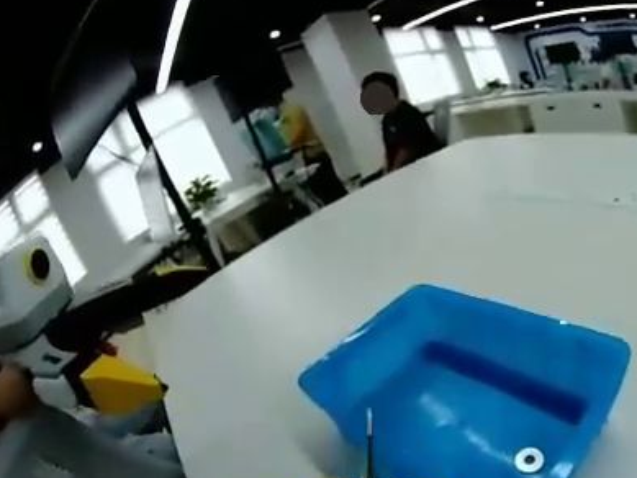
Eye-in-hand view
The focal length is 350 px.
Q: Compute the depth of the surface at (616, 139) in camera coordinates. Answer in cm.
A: 61
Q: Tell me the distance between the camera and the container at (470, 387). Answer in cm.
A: 20
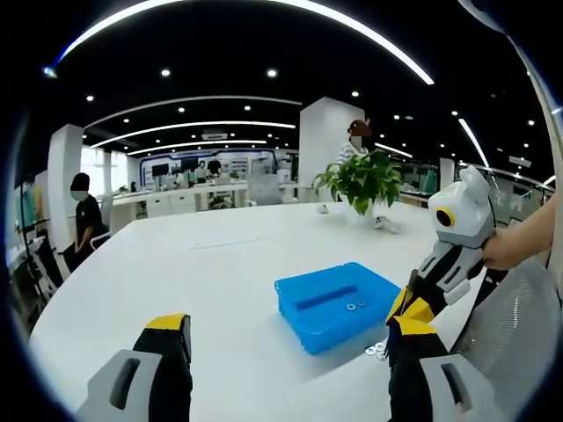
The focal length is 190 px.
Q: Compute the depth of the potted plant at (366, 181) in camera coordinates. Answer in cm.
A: 67
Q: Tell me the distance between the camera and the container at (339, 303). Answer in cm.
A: 29
